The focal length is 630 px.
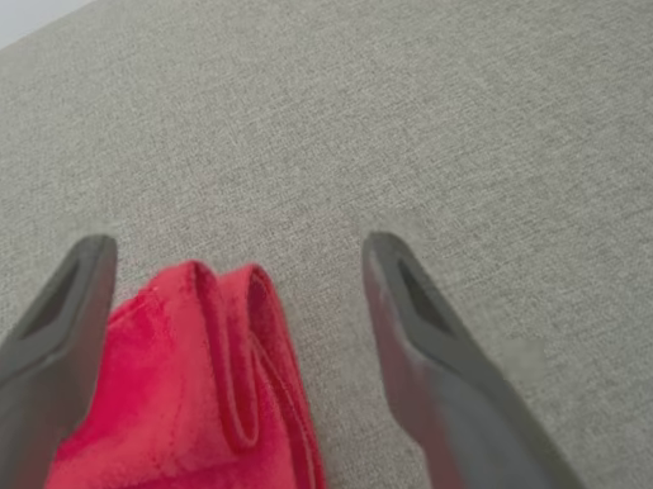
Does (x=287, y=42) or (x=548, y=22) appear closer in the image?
(x=548, y=22)

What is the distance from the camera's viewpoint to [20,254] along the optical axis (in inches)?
8.72

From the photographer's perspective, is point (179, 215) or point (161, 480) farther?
point (179, 215)

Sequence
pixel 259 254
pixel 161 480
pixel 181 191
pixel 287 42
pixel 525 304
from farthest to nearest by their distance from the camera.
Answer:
pixel 287 42
pixel 181 191
pixel 259 254
pixel 525 304
pixel 161 480

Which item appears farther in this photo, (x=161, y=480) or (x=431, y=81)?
(x=431, y=81)

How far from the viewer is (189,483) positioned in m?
0.14

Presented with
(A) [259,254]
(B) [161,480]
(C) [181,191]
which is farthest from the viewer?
(C) [181,191]

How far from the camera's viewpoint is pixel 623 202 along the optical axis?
17.7 centimetres

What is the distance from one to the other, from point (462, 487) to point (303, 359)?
3.95 inches

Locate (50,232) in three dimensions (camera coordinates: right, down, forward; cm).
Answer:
(-10.4, -0.5, 22.4)

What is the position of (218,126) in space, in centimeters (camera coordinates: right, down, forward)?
(-4.3, -4.7, 24.1)

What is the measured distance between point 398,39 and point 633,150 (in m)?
0.10

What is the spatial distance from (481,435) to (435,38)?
20.0cm

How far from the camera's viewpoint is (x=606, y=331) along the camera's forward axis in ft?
0.51

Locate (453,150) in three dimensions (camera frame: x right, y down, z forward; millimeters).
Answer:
(39, -30, 202)

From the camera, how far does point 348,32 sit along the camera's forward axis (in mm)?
262

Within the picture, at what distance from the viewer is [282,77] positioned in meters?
0.25

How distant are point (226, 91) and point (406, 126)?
3.27 inches

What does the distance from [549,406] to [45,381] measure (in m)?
0.11

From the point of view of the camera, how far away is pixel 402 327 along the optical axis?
0.09 meters

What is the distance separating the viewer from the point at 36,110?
292 mm

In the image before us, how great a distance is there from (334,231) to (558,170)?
0.220 ft

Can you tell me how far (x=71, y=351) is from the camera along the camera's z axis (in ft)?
0.26
